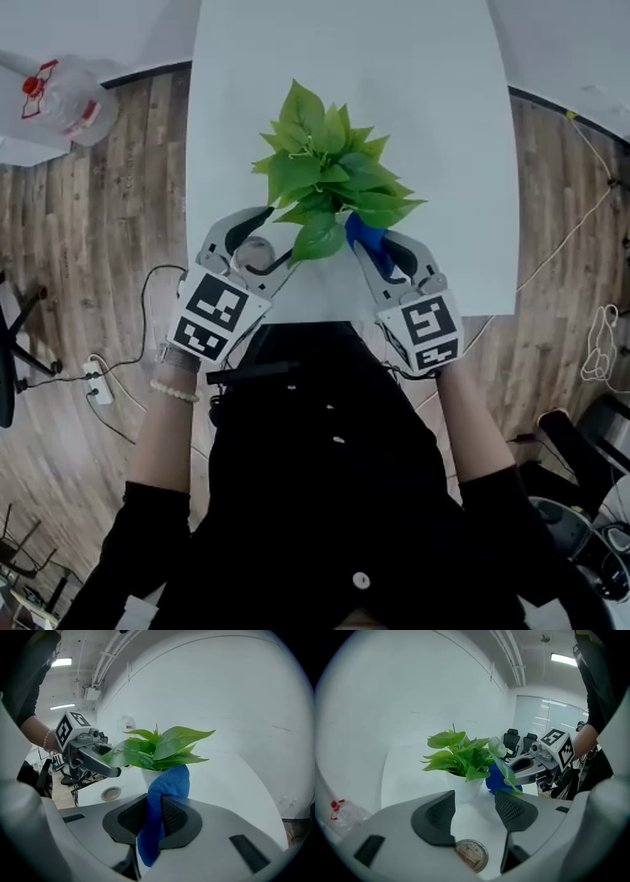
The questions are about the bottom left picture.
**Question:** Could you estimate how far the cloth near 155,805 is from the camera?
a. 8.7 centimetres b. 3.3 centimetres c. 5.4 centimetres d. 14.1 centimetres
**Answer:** a

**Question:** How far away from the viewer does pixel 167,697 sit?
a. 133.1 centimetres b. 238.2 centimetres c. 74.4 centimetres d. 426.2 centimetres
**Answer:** c

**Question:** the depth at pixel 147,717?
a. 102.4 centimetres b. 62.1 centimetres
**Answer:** a

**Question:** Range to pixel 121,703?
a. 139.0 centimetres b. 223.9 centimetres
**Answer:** a

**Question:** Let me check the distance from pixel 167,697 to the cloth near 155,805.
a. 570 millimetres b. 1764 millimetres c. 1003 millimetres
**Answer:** c

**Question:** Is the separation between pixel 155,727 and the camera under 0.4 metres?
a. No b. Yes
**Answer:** a

